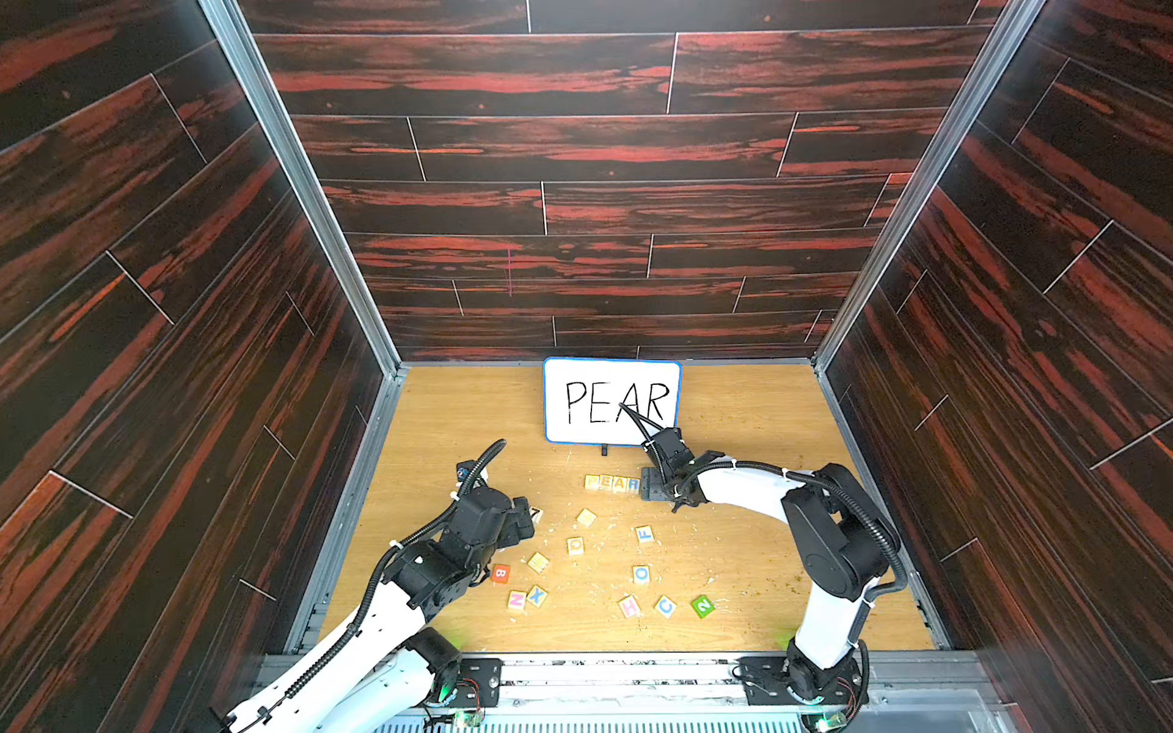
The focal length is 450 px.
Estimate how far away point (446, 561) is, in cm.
55.8
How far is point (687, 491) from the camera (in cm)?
70.0
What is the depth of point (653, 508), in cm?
95.0
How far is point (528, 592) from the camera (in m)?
0.833
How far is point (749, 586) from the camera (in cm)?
85.0
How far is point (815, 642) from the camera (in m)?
0.622
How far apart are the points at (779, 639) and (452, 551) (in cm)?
59.7
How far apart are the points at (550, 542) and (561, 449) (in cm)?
22.8
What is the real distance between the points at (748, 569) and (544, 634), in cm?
40.7
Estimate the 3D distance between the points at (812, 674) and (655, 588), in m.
0.285
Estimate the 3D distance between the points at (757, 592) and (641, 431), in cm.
38.8
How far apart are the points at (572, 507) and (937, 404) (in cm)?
72.7
